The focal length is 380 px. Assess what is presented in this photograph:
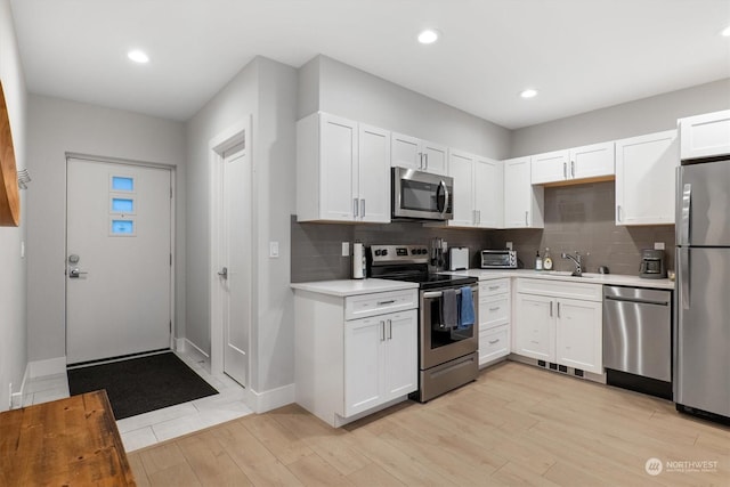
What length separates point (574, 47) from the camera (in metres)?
2.87

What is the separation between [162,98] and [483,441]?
4073 millimetres

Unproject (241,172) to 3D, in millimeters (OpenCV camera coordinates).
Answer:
(-1108, -633, 3445)

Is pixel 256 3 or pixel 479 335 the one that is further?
pixel 479 335

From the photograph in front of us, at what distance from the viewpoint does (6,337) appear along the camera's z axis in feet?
7.55

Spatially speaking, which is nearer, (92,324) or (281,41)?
(281,41)

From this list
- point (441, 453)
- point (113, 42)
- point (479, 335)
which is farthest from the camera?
point (479, 335)

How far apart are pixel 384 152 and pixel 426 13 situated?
3.49 ft

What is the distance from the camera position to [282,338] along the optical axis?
3.02 m

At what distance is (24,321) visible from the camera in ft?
11.1

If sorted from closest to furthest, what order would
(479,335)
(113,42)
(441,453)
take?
1. (441,453)
2. (113,42)
3. (479,335)

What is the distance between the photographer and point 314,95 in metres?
2.98

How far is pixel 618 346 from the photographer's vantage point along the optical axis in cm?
332

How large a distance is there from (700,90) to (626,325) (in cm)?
225

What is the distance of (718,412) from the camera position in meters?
2.67

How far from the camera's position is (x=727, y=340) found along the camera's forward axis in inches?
104

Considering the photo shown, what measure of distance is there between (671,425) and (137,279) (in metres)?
5.03

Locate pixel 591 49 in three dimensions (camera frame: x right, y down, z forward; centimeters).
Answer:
(171, -146, 290)

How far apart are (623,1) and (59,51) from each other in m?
3.89

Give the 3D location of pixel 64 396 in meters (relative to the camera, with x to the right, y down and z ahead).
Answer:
(-2.46, 1.25, 3.15)

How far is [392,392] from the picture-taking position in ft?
9.34

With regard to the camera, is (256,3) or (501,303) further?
(501,303)

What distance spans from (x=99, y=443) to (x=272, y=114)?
242 cm
